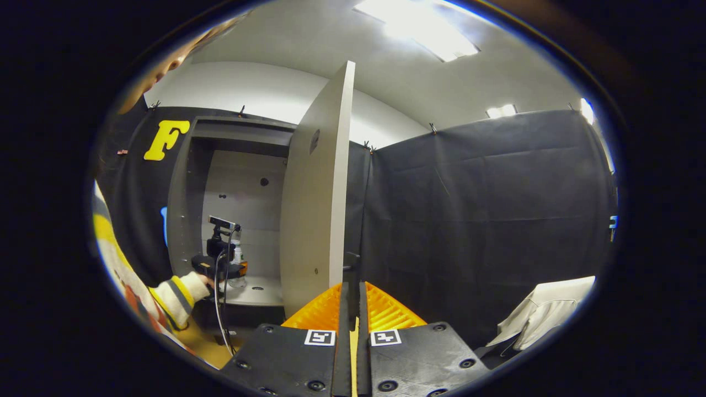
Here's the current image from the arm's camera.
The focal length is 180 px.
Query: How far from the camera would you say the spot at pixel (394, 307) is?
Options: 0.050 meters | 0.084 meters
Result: 0.084 meters
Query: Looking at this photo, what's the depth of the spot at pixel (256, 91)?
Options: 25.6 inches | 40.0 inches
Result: 40.0 inches
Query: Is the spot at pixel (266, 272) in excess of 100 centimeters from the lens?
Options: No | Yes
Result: No
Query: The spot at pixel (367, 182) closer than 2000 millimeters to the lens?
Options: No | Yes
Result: Yes
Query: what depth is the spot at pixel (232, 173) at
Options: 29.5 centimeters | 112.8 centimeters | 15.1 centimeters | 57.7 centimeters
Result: 57.7 centimeters
